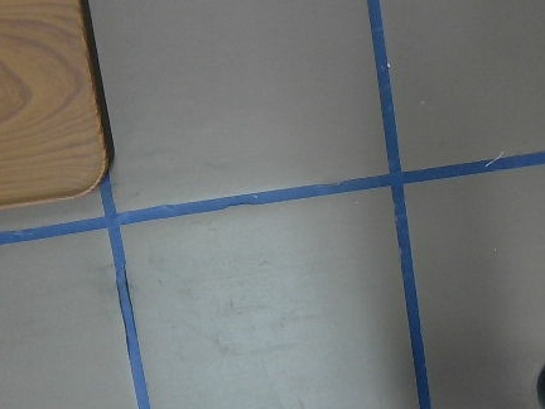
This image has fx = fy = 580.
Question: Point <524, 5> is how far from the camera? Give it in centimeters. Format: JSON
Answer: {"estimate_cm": 46.1}

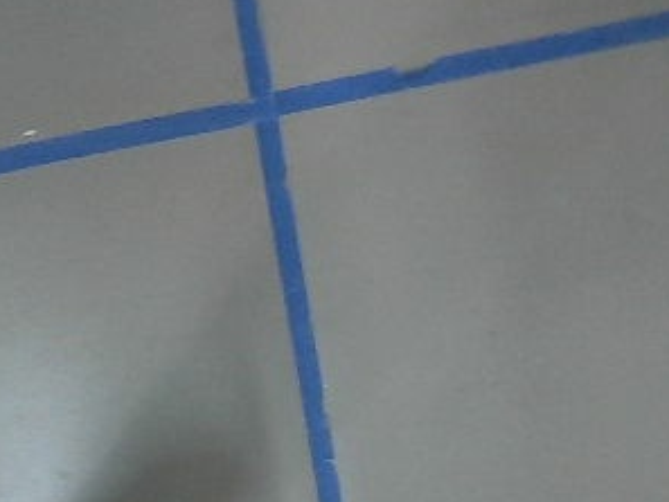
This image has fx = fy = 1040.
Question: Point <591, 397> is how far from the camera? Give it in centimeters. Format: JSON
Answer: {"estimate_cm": 43.5}

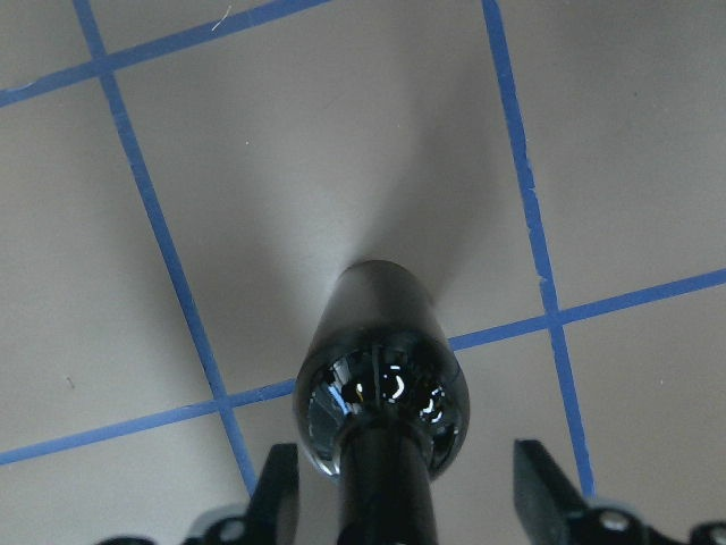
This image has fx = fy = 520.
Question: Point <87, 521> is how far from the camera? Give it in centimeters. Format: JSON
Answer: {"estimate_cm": 40.3}

